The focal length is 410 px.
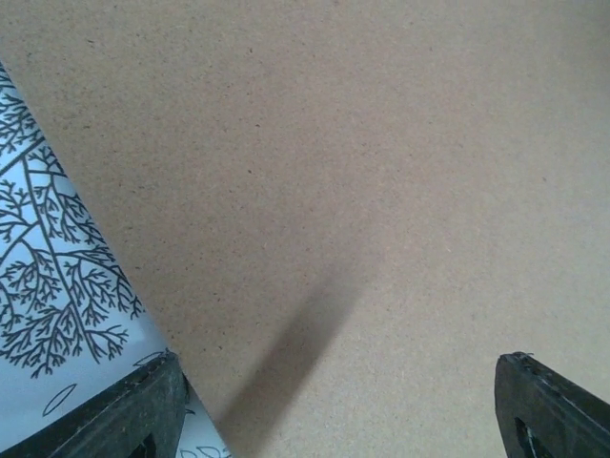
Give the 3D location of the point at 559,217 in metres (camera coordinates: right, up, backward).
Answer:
(0.120, 0.006, -0.186)

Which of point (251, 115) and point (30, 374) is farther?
point (251, 115)

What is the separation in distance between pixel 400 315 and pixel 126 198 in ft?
0.294

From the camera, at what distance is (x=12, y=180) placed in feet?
0.301

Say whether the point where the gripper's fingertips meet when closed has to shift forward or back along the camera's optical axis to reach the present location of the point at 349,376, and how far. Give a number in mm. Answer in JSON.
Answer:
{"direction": "forward", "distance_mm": 29}

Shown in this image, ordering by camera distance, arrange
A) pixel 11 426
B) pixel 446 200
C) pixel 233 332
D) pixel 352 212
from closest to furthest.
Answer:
pixel 11 426, pixel 233 332, pixel 352 212, pixel 446 200

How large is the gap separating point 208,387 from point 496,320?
0.112 m

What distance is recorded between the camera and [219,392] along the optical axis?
10.6cm

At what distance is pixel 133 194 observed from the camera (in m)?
0.102

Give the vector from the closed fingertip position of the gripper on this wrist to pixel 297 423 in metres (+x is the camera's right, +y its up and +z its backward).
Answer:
(-0.010, -0.020, -0.020)

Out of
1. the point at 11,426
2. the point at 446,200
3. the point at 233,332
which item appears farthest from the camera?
the point at 446,200

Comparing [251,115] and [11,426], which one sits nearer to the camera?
[11,426]

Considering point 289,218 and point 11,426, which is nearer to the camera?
point 11,426

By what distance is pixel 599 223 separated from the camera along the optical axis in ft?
0.663

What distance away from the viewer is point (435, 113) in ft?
0.504

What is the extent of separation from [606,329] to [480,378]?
96mm

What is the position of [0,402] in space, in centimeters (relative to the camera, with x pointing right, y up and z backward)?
(-6.1, -3.5, -8.7)

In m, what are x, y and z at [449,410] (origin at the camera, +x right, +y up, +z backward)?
(0.051, -0.064, -0.141)

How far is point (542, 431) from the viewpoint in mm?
71

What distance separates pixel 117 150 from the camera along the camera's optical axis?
102 millimetres

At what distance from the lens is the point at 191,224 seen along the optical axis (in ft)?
0.353

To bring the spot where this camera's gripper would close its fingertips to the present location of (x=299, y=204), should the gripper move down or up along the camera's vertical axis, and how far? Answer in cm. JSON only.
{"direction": "up", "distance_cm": 4.1}

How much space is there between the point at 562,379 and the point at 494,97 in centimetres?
13.5

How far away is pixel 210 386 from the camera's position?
0.346 ft

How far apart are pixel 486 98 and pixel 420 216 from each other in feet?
0.219

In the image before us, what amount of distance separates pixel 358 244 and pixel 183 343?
59mm

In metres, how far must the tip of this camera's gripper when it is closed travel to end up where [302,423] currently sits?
0.030
